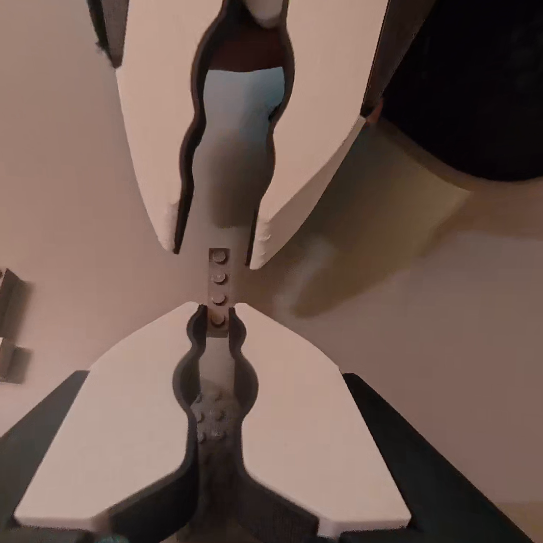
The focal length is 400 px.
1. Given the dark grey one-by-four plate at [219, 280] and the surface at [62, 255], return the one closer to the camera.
The dark grey one-by-four plate at [219, 280].
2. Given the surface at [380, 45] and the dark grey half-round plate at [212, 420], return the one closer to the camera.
The surface at [380, 45].
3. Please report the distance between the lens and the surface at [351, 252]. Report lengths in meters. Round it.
0.19 m.
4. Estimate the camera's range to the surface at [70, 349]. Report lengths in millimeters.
161 mm.
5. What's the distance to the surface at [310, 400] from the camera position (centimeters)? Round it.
9 cm.
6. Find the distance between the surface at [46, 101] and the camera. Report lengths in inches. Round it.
9 in.
